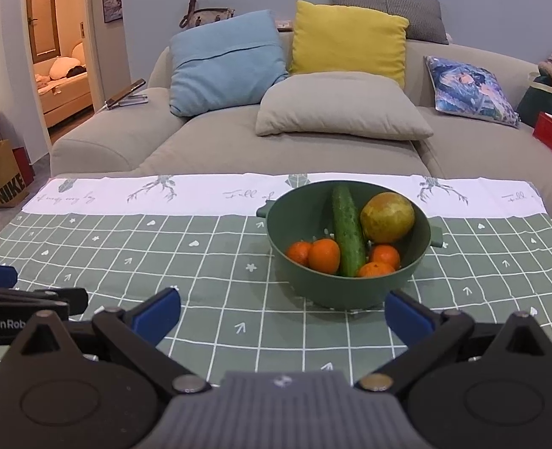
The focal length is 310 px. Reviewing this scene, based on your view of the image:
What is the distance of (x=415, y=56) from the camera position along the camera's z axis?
1082 mm

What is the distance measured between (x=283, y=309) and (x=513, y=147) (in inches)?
34.29

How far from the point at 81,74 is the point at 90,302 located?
4.037 metres

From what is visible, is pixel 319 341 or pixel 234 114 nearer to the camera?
pixel 319 341

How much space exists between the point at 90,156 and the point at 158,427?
2.978 feet

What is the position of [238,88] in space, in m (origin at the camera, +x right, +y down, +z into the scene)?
(-0.135, -0.478, 1.050)

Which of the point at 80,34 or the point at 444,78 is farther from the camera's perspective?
the point at 80,34

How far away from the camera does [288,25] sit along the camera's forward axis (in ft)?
3.817

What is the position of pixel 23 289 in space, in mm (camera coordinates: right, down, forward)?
(-414, 109, 393)

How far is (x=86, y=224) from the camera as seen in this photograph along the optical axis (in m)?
0.540

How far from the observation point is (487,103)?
2.883 feet

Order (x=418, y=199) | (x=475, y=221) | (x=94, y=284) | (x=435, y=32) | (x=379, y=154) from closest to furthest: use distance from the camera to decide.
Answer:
(x=94, y=284)
(x=475, y=221)
(x=418, y=199)
(x=379, y=154)
(x=435, y=32)

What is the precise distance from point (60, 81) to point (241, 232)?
397.8cm

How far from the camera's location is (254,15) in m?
1.095

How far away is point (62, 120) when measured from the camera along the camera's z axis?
285.6 centimetres

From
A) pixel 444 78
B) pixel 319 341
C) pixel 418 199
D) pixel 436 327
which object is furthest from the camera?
pixel 444 78

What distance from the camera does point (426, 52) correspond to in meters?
1.077

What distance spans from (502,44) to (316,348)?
1681 mm

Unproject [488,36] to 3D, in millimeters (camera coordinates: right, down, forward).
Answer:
(1038, -919, 1095)

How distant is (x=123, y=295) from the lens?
39.1cm

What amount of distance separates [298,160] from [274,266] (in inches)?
13.42

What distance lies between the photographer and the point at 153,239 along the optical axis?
491mm

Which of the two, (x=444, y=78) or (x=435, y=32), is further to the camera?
(x=435, y=32)
